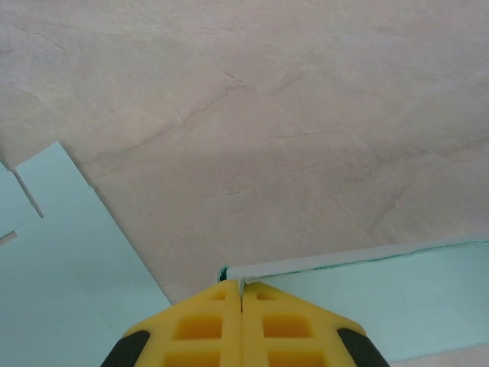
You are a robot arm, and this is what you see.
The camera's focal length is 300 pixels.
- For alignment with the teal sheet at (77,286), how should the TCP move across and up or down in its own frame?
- 4.2 inches to the left, 2.9 inches down
